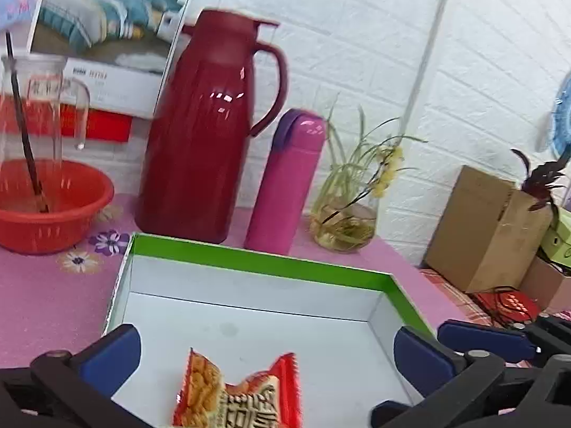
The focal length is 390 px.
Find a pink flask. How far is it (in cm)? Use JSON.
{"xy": [285, 182], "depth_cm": 48.0}
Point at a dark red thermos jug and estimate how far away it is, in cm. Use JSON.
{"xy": [206, 129], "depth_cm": 45.6}
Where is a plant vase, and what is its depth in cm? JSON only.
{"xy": [346, 219], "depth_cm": 60.1}
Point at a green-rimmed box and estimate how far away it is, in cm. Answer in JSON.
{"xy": [259, 259], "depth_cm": 38.4}
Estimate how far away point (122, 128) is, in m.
0.510
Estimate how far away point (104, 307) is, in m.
0.350
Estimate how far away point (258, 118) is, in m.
0.576
